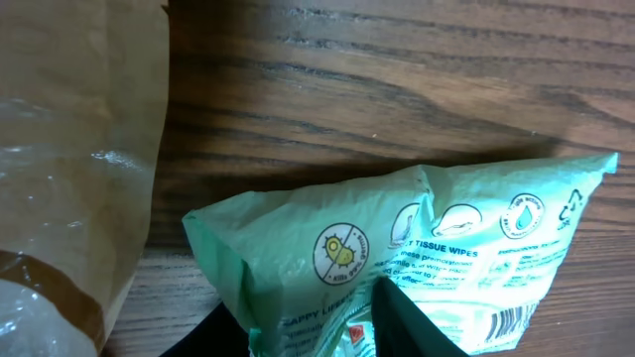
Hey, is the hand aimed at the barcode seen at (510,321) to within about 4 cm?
No.
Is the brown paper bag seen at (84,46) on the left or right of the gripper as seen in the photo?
left
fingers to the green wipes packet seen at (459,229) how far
Roughly 44 mm.
